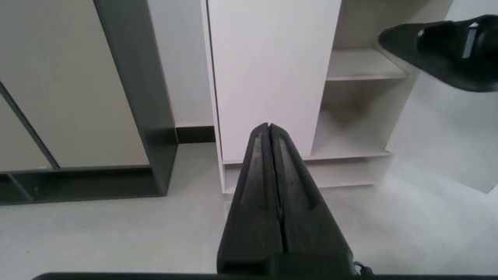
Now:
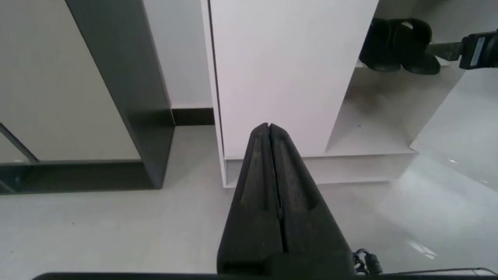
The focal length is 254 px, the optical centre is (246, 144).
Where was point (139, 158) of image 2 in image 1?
[148, 163]
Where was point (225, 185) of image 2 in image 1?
[224, 190]
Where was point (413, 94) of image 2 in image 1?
[383, 104]
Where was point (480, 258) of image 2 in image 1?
[460, 249]
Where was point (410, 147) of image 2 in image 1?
[386, 149]
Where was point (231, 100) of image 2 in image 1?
[228, 108]
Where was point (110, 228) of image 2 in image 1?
[118, 231]
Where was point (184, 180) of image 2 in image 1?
[187, 189]
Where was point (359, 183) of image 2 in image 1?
[346, 188]
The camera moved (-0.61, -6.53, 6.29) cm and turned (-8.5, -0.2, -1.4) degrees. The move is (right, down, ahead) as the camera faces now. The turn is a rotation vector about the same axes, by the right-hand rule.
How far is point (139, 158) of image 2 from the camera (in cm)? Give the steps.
In image 1: (148, 163)
Lens distortion: small
Without the rotation = (148, 163) rotated by (8.5, 0.2, 1.4) degrees = (149, 123)
Disparity in y = 123 - 158 = -35 px
Pixels from centre = 123 - 144 = -21 px
Depth = (focal length * move down - pixels from centre * move ahead) / disparity = (254 * (-6.53) - (-21) * 6.29) / (-35) = (-1658.62 - (-132.09)) / (-35) = -1526.53 / (-35) = 43.6 cm
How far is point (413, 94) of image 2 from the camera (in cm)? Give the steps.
In image 1: (383, 104)
Lens distortion: small
Without the rotation = (383, 104) rotated by (8.5, 0.2, 1.4) degrees = (390, 68)
Disparity in y = 68 - 94 = -26 px
Pixels from centre = 68 - 144 = -76 px
Depth = (focal length * move down - pixels from centre * move ahead) / disparity = (254 * (-6.53) - (-76) * 6.29) / (-26) = (-1658.62 - (-478.04)) / (-26) = -1180.58 / (-26) = 45.4 cm
